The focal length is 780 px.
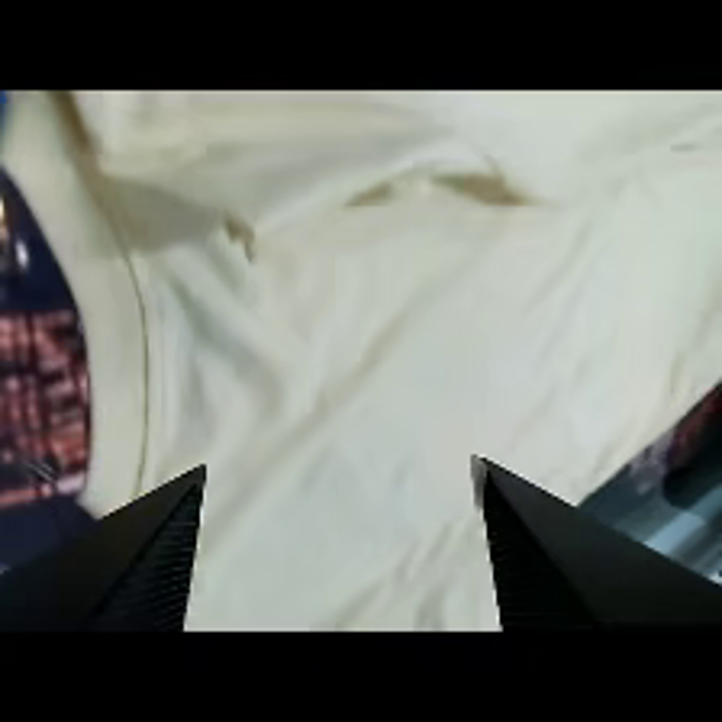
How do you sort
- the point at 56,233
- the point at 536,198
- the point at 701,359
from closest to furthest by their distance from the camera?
the point at 56,233 < the point at 536,198 < the point at 701,359

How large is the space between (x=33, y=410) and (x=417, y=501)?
0.235 meters

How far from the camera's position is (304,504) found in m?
0.373

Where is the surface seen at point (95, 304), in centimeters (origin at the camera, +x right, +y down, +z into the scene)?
(-8.6, -2.4, 27.4)

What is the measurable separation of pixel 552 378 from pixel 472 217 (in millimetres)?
149

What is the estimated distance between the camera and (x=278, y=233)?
1.052ft

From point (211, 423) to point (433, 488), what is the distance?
0.171 meters

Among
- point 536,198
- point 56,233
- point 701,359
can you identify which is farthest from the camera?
point 701,359

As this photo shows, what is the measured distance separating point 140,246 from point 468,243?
0.192m

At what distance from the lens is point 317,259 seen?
339 millimetres

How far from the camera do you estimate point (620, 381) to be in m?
0.579

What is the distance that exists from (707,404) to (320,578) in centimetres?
49.1

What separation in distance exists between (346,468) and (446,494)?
0.314ft

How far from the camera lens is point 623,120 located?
482 mm

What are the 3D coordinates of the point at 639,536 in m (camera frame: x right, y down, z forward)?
(0.281, 0.151, 0.717)

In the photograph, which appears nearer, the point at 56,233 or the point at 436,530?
the point at 56,233

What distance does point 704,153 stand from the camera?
569 mm

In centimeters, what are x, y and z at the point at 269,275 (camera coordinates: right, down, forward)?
(-2.8, -4.1, 32.2)

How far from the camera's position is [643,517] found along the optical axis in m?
0.715

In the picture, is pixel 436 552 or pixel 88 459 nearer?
pixel 88 459

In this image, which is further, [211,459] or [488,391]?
[488,391]

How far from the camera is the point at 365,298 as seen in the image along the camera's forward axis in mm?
365

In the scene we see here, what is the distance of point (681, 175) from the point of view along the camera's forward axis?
555 millimetres
